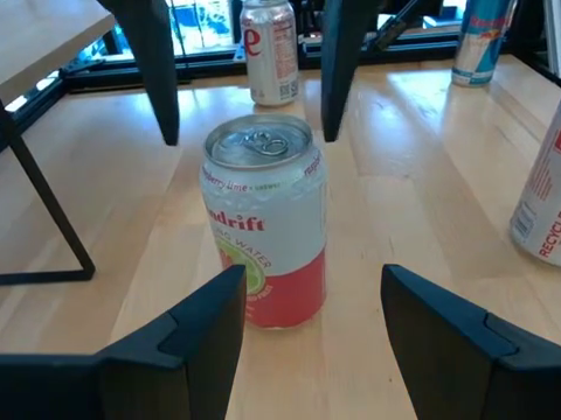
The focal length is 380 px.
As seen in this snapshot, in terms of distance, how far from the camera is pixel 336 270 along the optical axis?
0.902ft

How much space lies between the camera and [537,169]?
244mm

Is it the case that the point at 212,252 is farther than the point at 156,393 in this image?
Yes

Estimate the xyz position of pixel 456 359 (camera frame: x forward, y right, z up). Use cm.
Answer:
(6.8, 3.2, -2.7)

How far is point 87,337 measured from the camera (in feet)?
0.807

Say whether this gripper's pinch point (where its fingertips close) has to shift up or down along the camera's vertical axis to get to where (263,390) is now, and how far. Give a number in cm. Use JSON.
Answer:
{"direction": "down", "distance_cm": 8.1}

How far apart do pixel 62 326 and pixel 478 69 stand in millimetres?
534

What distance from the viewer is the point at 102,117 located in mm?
518

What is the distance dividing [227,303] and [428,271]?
22.2cm

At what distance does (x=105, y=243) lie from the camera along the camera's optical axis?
0.317m

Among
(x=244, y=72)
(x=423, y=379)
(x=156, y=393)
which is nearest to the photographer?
(x=156, y=393)

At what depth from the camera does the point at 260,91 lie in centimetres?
48.7

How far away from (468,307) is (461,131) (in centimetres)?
38.9

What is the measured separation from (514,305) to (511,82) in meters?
0.386

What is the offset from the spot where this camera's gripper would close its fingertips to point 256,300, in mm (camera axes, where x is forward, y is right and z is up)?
(103, -23, -31)

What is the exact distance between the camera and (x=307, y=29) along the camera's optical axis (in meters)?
0.589

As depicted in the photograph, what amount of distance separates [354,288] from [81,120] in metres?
0.450

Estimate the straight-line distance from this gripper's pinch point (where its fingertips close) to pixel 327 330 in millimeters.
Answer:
141

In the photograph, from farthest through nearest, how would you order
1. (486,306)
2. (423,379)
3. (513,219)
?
(513,219), (486,306), (423,379)

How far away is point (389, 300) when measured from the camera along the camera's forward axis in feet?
0.320

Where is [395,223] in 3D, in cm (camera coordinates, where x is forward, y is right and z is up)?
(30.9, 9.4, -1.1)

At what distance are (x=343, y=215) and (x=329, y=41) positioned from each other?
0.180 meters

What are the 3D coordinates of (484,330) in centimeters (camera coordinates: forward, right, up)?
(6.7, 3.6, -2.1)

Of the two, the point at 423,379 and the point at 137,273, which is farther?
the point at 137,273

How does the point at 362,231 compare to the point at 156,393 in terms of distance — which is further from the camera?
the point at 362,231

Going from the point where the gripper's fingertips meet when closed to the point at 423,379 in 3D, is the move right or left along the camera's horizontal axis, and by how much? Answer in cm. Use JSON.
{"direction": "right", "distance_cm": 2.2}

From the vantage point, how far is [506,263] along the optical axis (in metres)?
0.268
